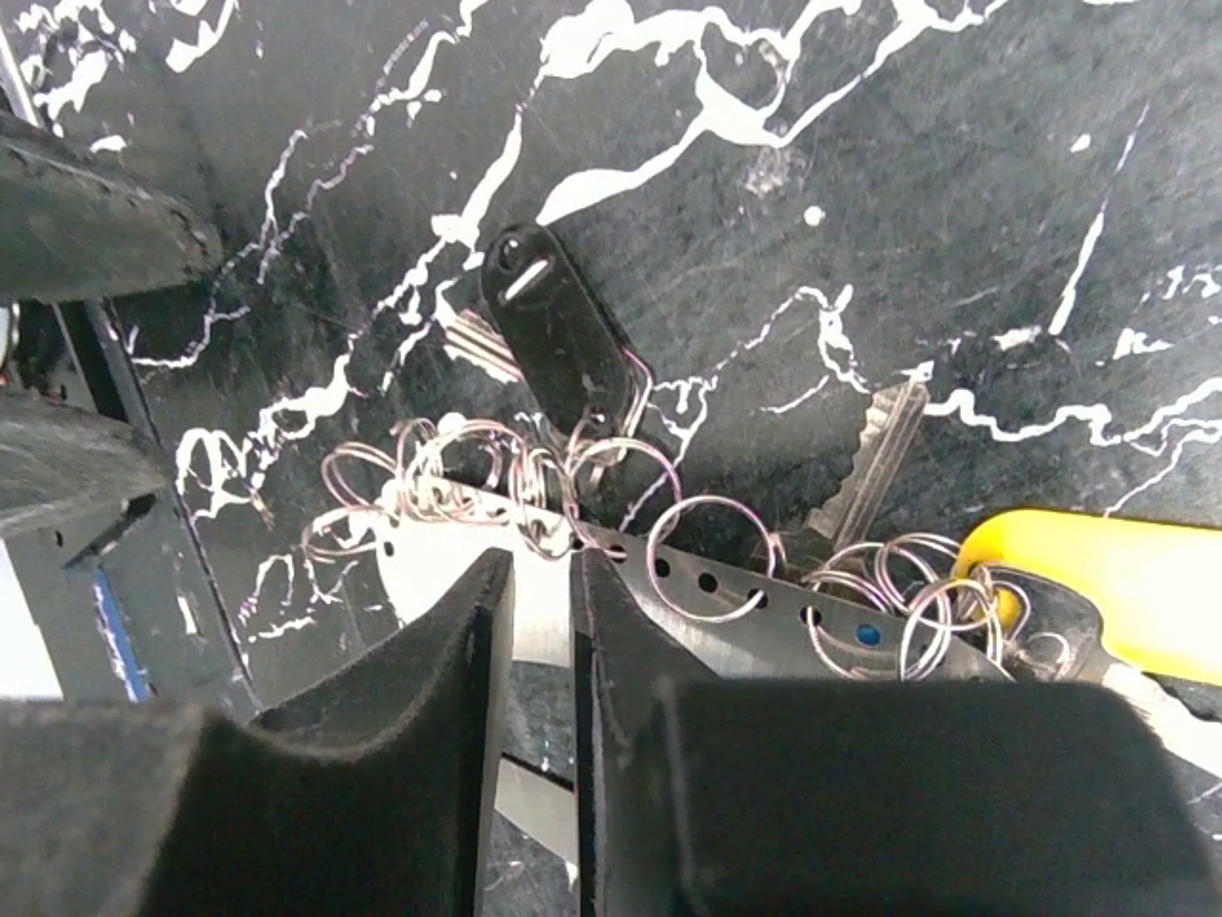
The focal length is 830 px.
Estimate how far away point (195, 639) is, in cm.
27.3
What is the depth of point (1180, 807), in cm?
3.2
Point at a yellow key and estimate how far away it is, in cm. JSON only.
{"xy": [1188, 587], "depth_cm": 11.6}
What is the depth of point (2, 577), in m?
0.34
